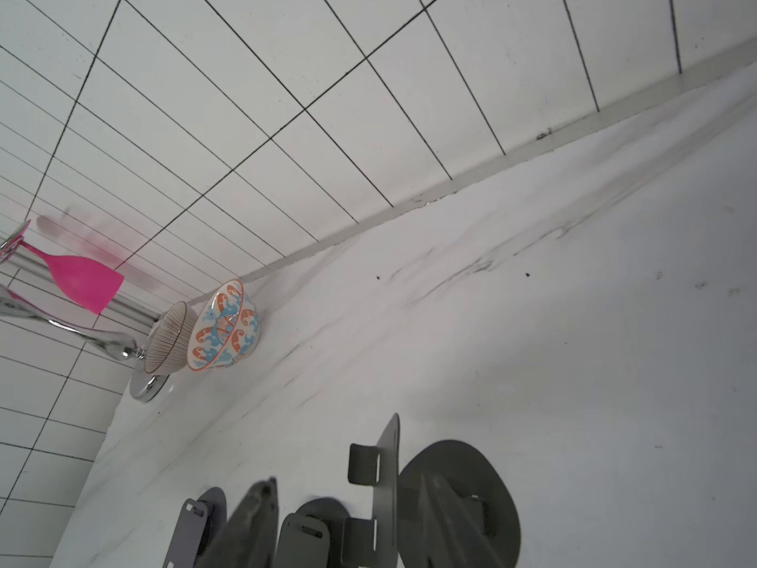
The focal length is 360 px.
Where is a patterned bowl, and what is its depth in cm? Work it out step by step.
Pixel: (235, 338)
Opposite edges: (214, 368), (242, 283)
Size in the image = √((242 - 214)² + (368 - 283)²) = 89 px
True size ≈ 11.3 cm
Distance = focal length × true size / size in the image = 360 × 11.3 / 89 = 45.7 cm
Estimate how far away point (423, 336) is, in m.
0.31
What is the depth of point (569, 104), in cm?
30.5
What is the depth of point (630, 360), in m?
0.21
